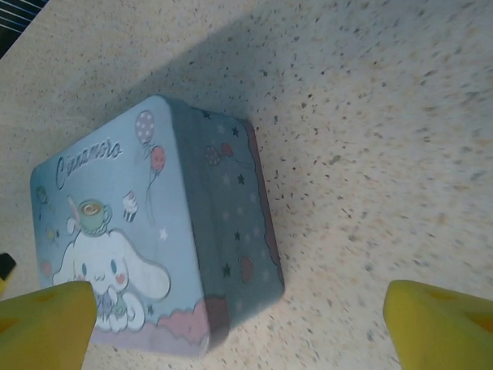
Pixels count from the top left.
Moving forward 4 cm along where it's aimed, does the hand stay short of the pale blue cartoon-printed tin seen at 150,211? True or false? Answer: true
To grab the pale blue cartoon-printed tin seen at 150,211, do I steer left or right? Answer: left
